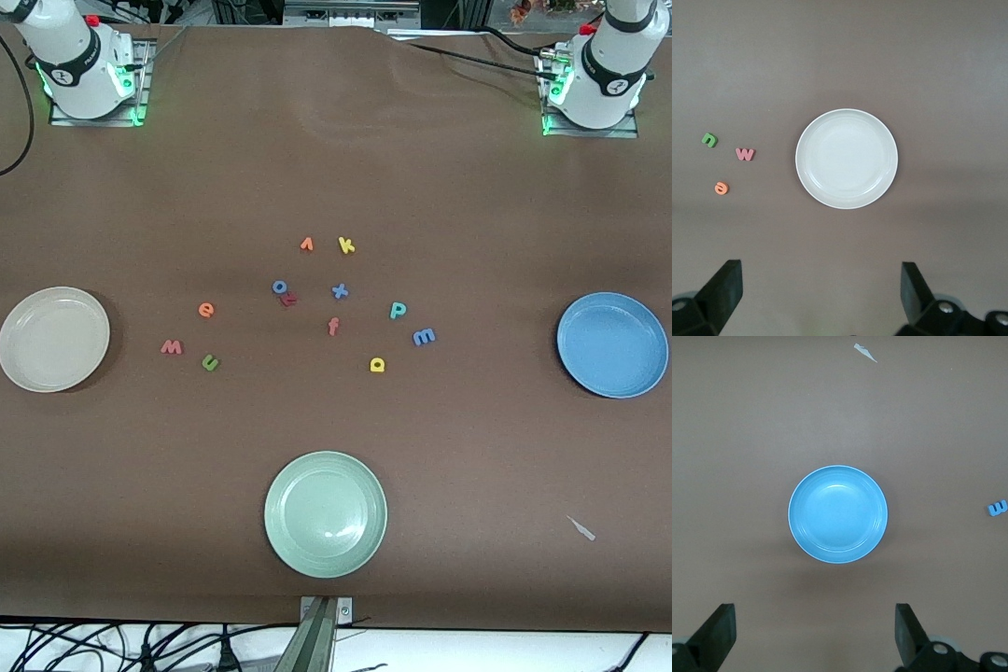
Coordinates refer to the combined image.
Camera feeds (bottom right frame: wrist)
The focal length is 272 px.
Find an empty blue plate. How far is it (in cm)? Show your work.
Position in the image: (838, 515)
Edges: (788, 514), (887, 514)
Size in the image = 887 − 788 = 99 px
Physical size ≈ 19.7 cm
Distance = focal length × physical size ÷ size in the image = 272 × 19.7 ÷ 99 = 54.1 cm
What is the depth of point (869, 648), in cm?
59.5
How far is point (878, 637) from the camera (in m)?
0.592
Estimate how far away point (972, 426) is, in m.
0.541
